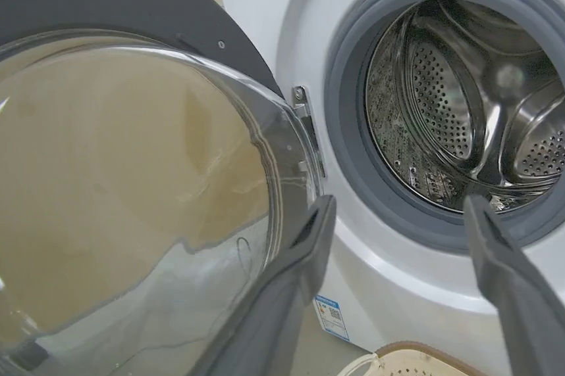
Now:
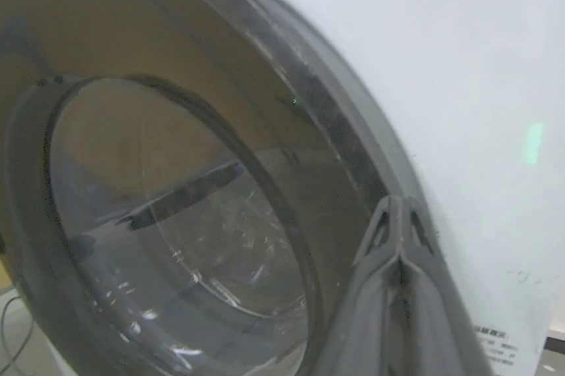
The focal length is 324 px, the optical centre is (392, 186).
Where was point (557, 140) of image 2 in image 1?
out of view
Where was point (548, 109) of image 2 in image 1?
out of view
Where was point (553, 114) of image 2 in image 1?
out of view
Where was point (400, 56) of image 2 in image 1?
out of view
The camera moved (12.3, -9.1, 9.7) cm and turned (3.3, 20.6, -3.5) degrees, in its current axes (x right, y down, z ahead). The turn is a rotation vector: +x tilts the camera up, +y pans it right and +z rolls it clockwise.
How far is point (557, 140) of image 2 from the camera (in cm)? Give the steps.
Match in image 1: out of view, so can't triangulate
Depth by eye ≈ 15.1 cm
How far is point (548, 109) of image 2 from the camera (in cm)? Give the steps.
Match in image 1: out of view, so can't triangulate
Depth by eye ≈ 14.8 cm
